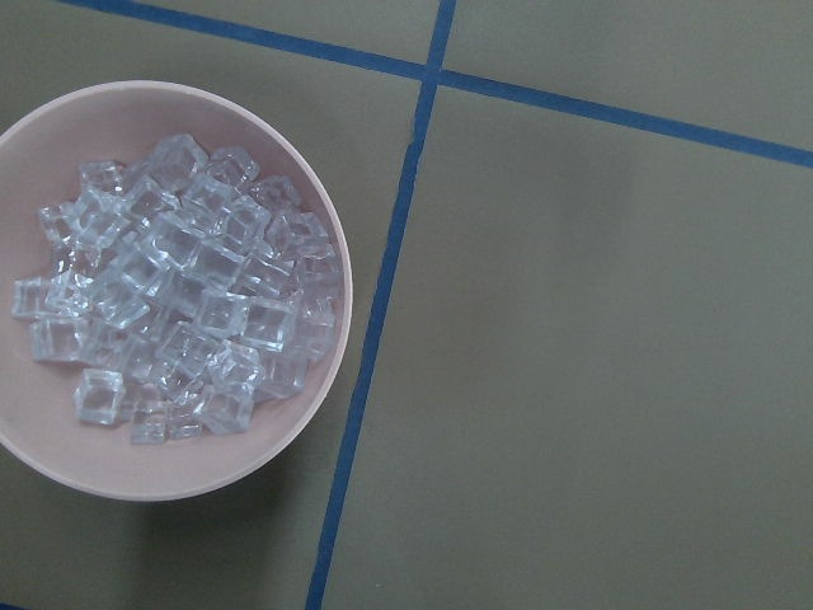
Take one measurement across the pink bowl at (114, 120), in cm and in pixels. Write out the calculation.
Actual size ≈ 19.8 cm
Edge pixels: (175, 84), (175, 497)
Apparent size = 497 − 84 = 413 px
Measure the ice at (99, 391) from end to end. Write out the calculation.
Actual size ≈ 2.9 cm
Edge pixels: (94, 422), (103, 370)
Apparent size = √((103 − 94)² + (422 − 370)²) = 53 px
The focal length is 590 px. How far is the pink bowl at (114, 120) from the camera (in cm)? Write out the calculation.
Depth = focal length × actual size ÷ apparent size = 590 × 19.8 ÷ 413 = 28.3 cm
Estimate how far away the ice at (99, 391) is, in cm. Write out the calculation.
Depth = focal length × actual size ÷ apparent size = 590 × 2.9 ÷ 53 = 32.3 cm
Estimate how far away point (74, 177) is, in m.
0.327
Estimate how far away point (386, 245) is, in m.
0.377
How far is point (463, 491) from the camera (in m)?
0.382
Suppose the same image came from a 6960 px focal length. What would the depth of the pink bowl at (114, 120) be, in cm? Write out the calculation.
Depth = focal length × actual size ÷ apparent size = 6960 × 19.8 ÷ 413 = 333.7 cm
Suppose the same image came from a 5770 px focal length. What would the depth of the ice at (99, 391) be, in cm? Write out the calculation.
Depth = focal length × actual size ÷ apparent size = 5770 × 2.9 ÷ 53 = 315.7 cm
